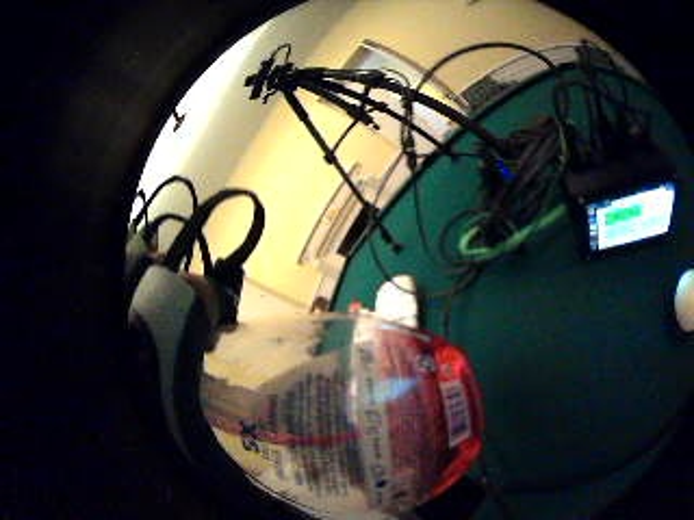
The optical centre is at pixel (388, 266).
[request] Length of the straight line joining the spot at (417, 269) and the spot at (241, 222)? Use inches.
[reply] 145.4 in.
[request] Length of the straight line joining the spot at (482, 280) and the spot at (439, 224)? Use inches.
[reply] 8.2 in.
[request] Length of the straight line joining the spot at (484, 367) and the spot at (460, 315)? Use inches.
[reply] 3.4 in.
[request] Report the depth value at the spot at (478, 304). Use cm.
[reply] 21.5 cm.
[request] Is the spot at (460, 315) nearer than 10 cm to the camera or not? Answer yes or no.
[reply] No.
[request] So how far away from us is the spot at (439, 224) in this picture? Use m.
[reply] 0.390 m.
